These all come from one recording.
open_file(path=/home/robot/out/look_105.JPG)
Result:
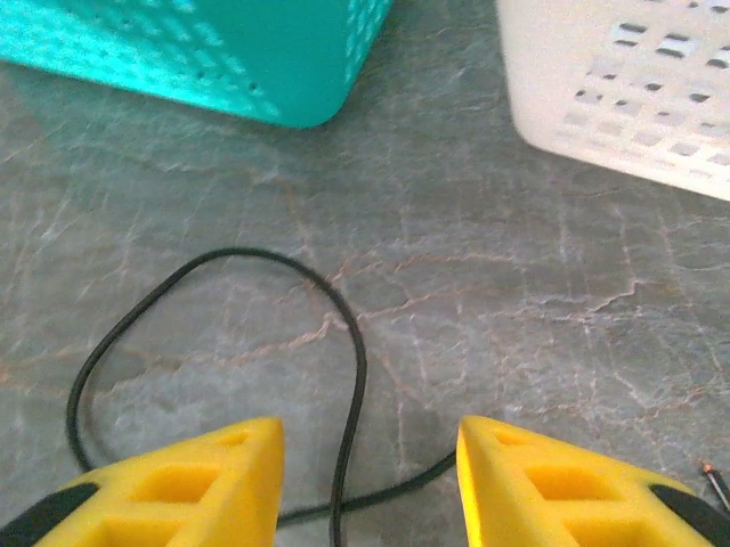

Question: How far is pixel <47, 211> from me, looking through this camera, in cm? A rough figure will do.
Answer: Roughly 19cm.

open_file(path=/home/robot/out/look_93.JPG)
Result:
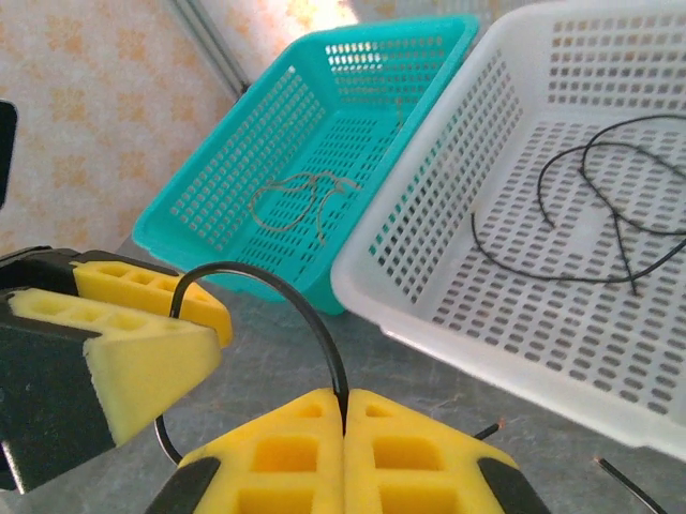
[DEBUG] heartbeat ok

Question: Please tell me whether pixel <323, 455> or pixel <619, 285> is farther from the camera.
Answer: I'd go with pixel <619, 285>.

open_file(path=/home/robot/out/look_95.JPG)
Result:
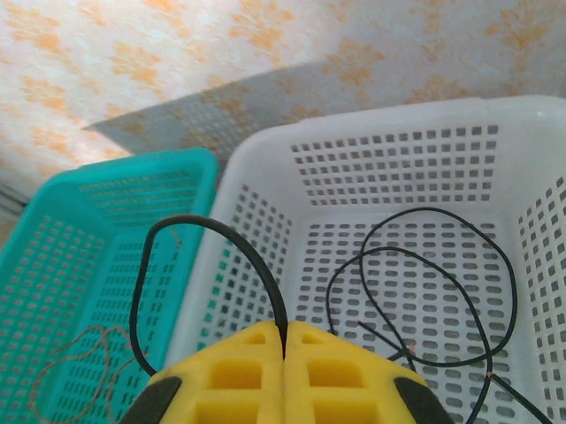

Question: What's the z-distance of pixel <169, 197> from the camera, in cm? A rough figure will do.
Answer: I'd estimate 38cm.

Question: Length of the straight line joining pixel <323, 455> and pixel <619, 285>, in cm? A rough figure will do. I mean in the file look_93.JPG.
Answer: It comes to 33cm.

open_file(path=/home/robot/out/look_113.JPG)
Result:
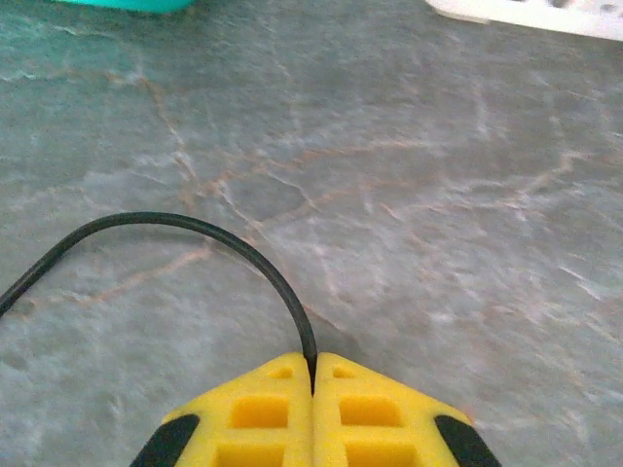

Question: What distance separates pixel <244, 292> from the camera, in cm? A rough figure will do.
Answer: Depth: 10cm.

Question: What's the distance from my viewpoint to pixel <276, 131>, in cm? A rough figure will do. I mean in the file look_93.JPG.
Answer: Depth: 54cm.

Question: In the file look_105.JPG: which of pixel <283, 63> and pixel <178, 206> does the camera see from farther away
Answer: Pixel <178, 206> is the farther one.

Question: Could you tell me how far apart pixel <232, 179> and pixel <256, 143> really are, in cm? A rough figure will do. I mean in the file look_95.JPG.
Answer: It comes to 4cm.

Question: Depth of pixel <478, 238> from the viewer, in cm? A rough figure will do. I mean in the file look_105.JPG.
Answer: It's roughly 16cm from the lens.

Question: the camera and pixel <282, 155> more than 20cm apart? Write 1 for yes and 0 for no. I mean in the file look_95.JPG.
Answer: 1

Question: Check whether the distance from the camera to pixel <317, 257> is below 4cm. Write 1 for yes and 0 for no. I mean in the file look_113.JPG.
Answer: 0

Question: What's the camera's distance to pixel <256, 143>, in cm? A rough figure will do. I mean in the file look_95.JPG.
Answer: 31cm or so.

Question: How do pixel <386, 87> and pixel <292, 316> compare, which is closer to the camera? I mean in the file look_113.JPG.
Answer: That's pixel <292, 316>.

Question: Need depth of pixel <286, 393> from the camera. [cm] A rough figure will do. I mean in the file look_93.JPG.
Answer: I'd say 38cm.

